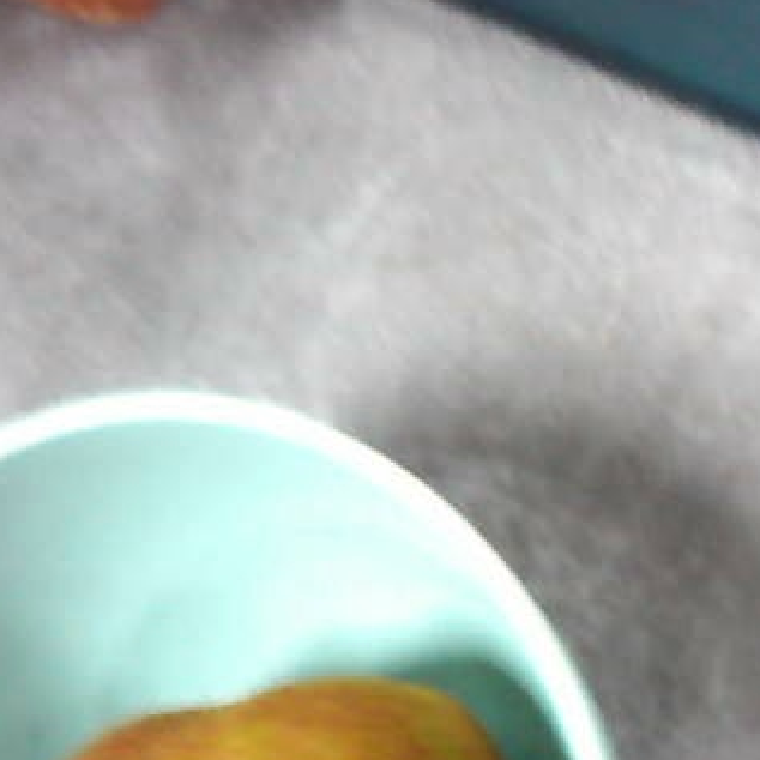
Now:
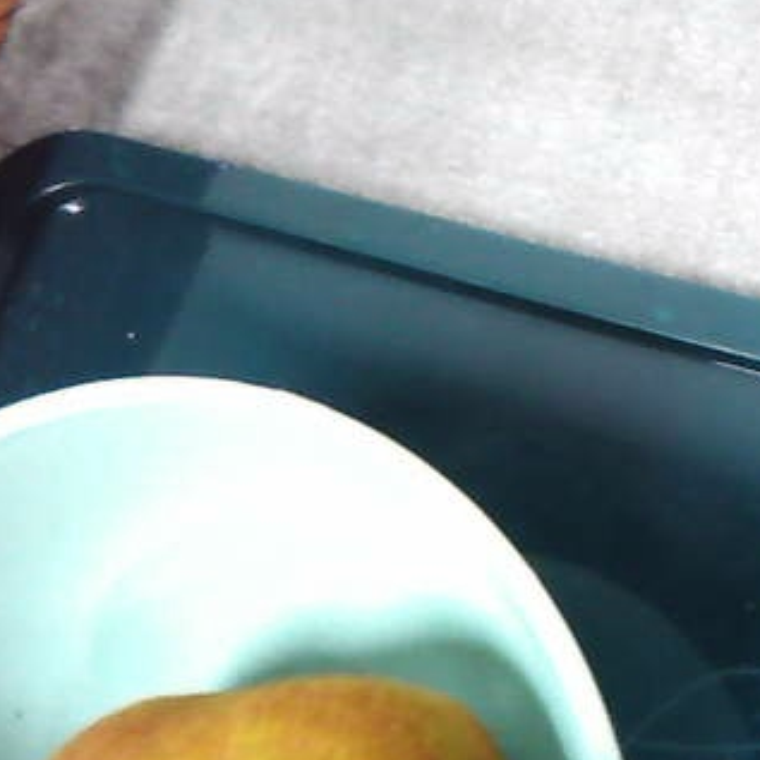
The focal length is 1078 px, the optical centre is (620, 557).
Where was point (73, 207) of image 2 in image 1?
out of view
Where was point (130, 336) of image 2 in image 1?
out of view
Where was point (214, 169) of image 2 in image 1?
out of view
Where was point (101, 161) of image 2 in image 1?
out of view
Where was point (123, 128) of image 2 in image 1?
out of view
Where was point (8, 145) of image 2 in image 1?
out of view
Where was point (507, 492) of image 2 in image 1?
out of view
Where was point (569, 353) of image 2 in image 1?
out of view
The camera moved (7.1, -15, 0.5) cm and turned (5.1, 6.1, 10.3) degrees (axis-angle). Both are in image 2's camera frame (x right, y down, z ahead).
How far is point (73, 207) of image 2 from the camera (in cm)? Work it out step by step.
In image 1: out of view, so can't triangulate
Depth ≈ 20.5 cm
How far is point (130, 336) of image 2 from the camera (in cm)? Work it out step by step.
In image 1: out of view, so can't triangulate
Depth ≈ 19.9 cm
